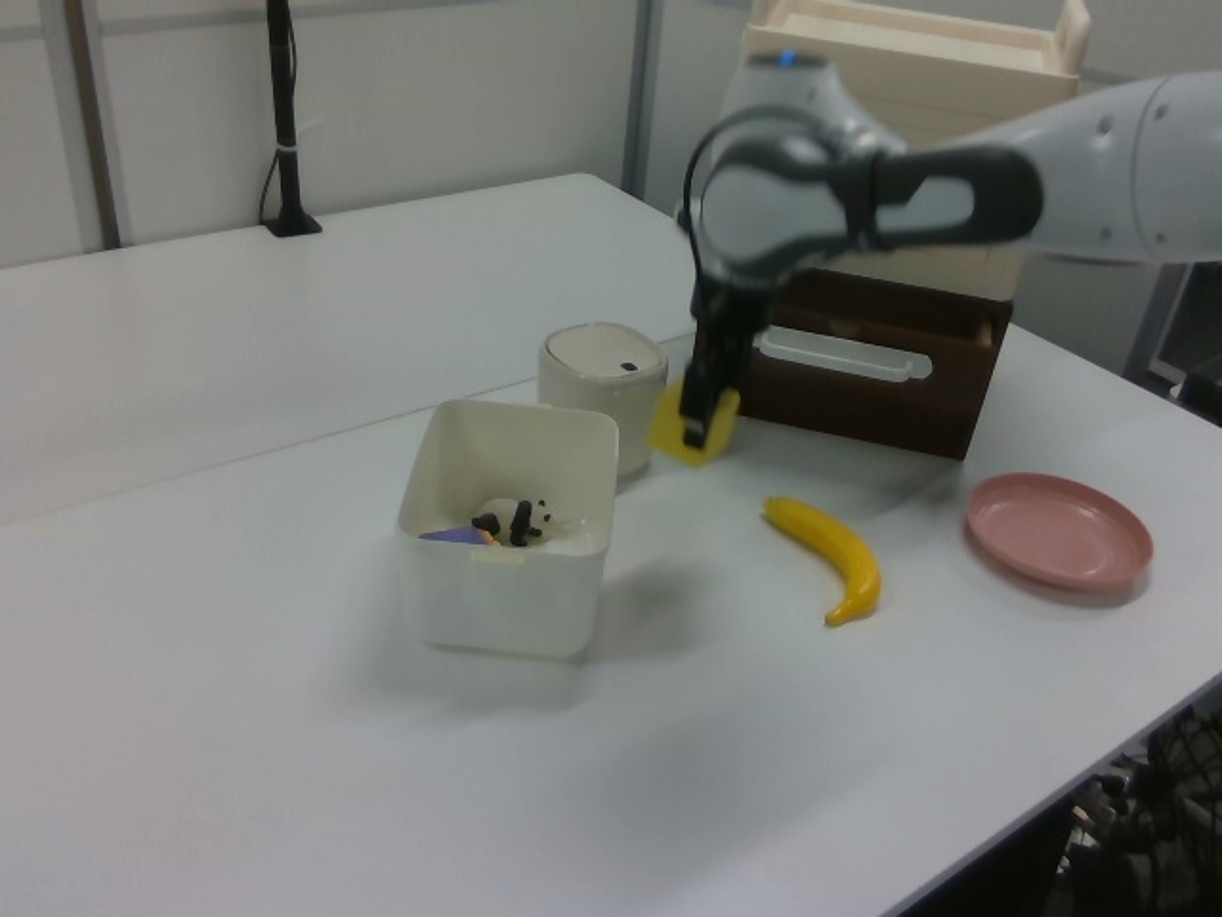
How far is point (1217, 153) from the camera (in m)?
0.629
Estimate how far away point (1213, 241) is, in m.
0.654
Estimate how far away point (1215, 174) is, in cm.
63.1
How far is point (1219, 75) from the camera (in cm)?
65.6
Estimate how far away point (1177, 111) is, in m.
0.650
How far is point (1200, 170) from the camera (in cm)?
63.6
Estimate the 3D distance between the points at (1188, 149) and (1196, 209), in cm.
3.3
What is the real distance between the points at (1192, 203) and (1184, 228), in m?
0.017
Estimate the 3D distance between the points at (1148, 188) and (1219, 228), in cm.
4.4
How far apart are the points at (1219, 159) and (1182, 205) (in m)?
0.030
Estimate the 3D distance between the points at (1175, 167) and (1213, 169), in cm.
2.0
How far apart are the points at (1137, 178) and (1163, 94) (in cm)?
5.1
